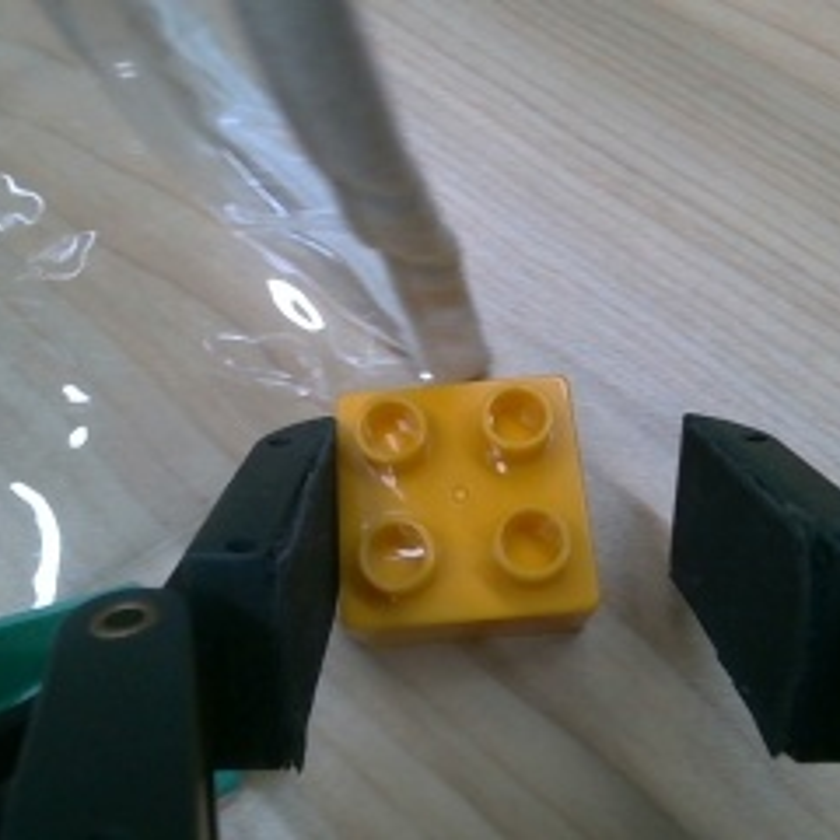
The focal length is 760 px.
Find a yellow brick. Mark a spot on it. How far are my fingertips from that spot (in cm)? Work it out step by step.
Where the fingertips would meet: pixel (503, 464), depth ~ 11.2 cm
Yellow brick: pixel (467, 540), depth ~ 8.4 cm
Ahead = object depth - fingertip depth = 8.4 - 11.2 = -2.8 cm
Right of the fingertips ~ -0.6 cm
Down from the fingertips ~ 0.7 cm
Total distance = sqrt(ahead**2 + right**2 + down**2) = sqrt((-2.8)**2 + (-0.6)**2 + 0.7**2) = 2.9 cm
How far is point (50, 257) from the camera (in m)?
0.138
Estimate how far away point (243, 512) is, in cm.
7.2
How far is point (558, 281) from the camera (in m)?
0.130
